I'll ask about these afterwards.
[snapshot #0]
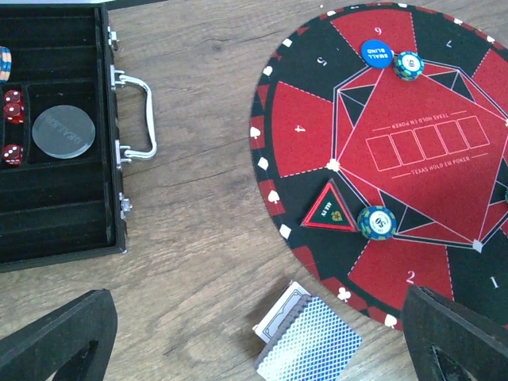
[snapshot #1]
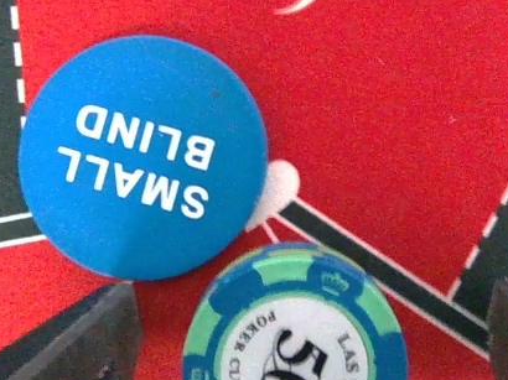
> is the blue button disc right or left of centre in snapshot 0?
right
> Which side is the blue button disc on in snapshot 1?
left
